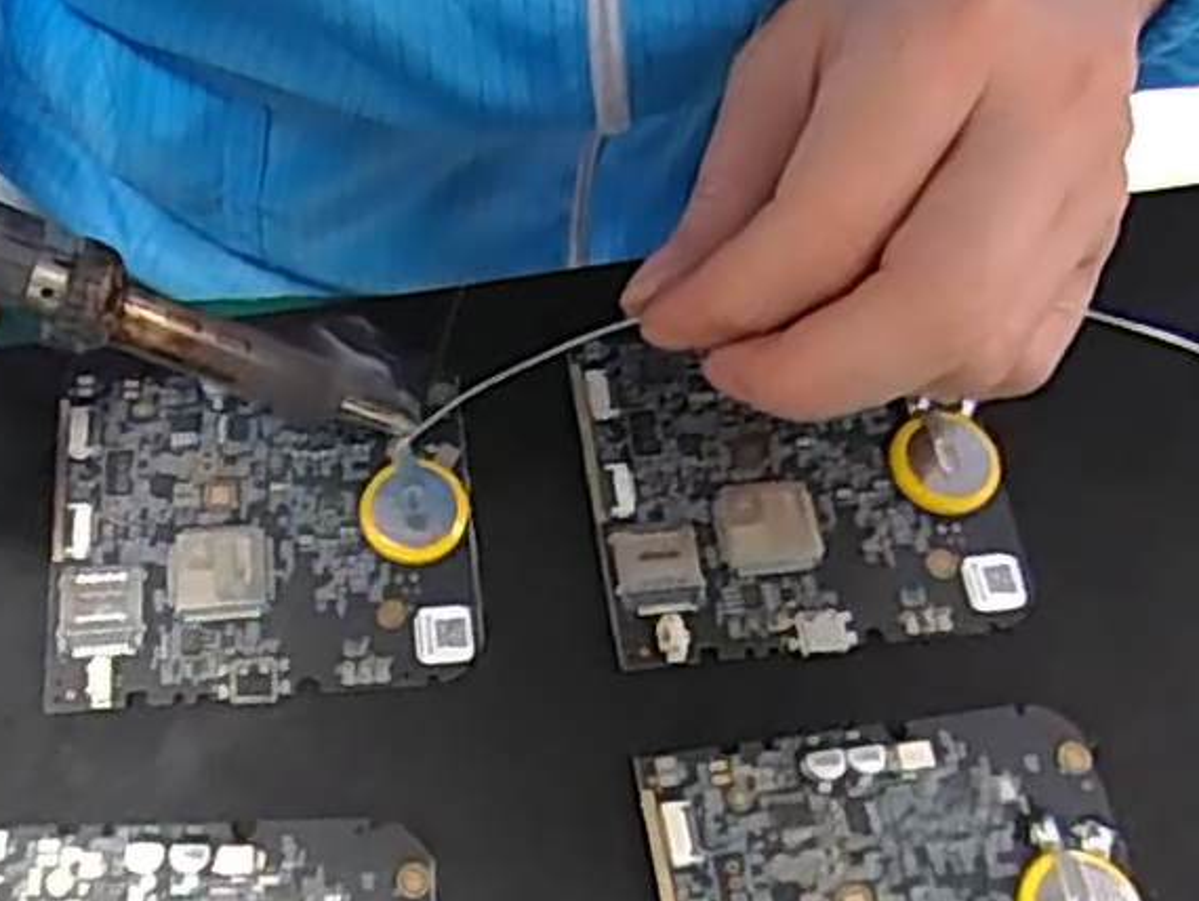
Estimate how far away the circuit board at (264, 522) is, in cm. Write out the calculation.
Endpoints: (48, 555), (477, 552)
Actual size ≈ 8.0 cm
Apparent size = √((477 - 48)² + (555 - 552)²) = 429 px
Focal length ≈ 1330 px
Distance from the camera = focal length × actual size / apparent size = 1330 × 8.0 / 429 = 24.8 cm
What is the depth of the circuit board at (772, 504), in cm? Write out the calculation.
Endpoints: (591, 510), (1013, 510)
Actual size ≈ 8.0 cm
Apparent size = 1013 - 591 = 422 px
Distance from the camera = focal length × actual size / apparent size = 1330 × 8.0 / 422 = 25.2 cm
